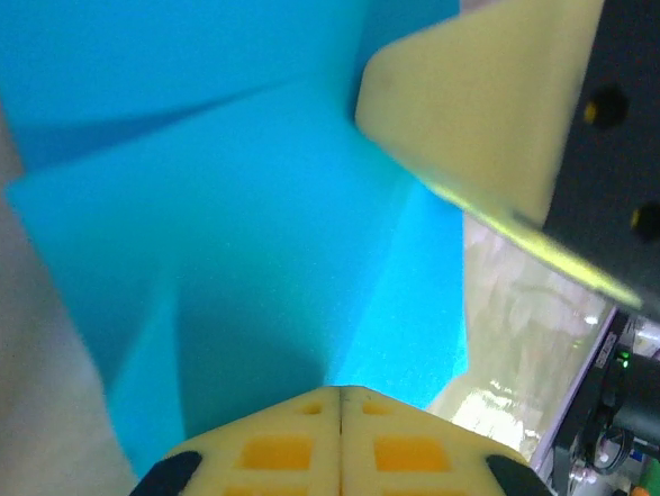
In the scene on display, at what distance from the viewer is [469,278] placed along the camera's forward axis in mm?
140

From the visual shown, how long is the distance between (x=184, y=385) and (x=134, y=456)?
12mm

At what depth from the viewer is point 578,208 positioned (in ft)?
0.202

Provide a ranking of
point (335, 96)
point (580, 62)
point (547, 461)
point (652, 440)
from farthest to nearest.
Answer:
point (652, 440) > point (547, 461) > point (335, 96) > point (580, 62)

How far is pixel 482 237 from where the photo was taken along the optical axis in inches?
5.58

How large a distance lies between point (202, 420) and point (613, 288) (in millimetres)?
70

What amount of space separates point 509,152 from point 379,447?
4.9cm

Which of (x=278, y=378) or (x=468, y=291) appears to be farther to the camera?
(x=468, y=291)

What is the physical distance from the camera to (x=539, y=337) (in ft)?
0.700

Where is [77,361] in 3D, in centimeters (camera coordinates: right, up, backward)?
(-3.3, -1.5, -5.7)

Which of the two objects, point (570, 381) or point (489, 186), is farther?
point (570, 381)

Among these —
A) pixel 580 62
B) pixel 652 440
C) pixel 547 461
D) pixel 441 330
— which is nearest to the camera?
pixel 580 62

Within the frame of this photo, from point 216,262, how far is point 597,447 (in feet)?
1.169

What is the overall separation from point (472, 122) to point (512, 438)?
19.4 cm

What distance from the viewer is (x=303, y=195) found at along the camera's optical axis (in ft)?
0.263

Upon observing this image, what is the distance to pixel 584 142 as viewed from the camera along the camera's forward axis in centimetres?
6.0

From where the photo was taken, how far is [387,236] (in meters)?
0.101

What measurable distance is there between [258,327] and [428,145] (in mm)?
43

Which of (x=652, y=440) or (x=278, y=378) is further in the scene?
(x=652, y=440)

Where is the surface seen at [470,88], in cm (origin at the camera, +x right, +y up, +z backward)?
(2.2, 2.5, -6.7)

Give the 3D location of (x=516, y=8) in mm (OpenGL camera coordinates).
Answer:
(27, 34, -62)

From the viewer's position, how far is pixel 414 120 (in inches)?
2.91

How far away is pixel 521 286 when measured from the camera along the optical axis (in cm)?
17.9
